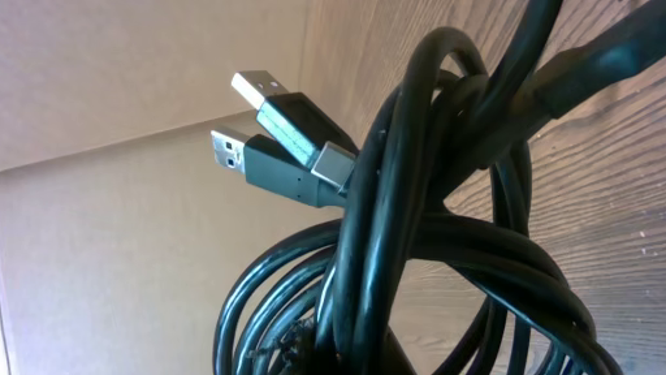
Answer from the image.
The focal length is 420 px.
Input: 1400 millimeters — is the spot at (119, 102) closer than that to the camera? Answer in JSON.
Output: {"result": true}
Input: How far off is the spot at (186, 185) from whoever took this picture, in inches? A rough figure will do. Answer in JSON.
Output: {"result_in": 37}
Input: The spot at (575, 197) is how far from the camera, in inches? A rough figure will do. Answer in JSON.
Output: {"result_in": 11}
